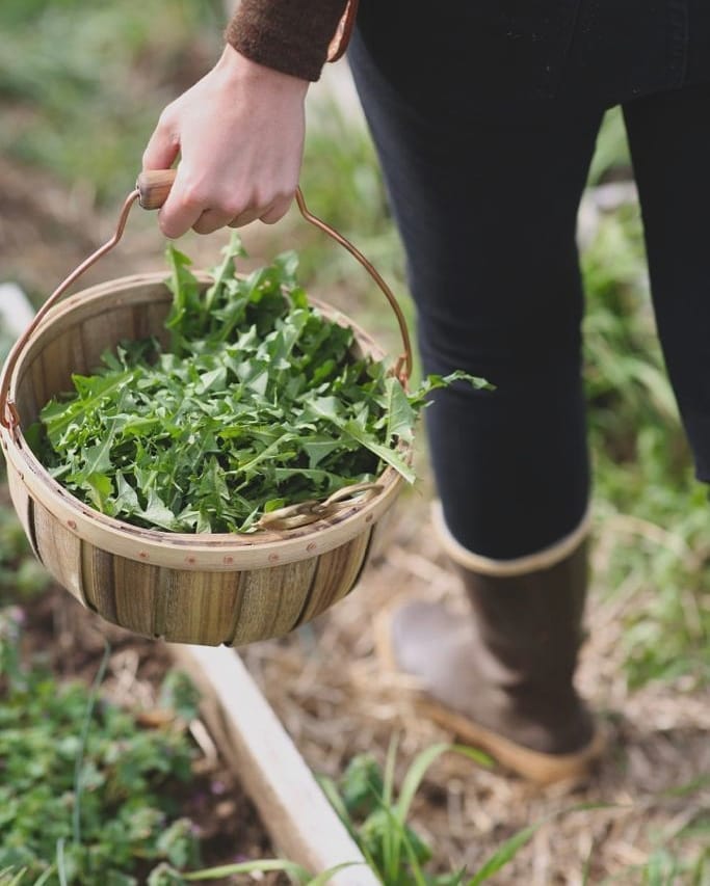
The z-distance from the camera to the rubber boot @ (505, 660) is 1.60 m.
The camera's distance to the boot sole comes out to 1.67 m.
